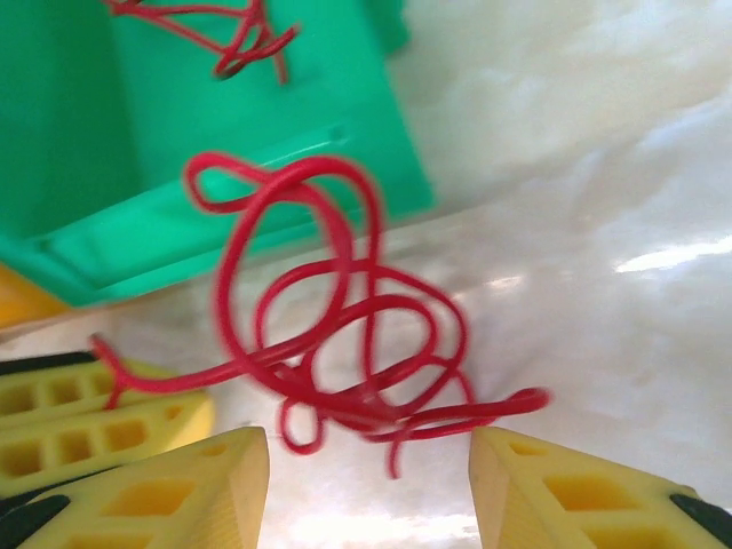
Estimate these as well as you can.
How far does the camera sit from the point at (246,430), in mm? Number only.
87

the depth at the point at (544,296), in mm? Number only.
122

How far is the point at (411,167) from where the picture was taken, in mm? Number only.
97

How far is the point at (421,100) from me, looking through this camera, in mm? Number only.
132

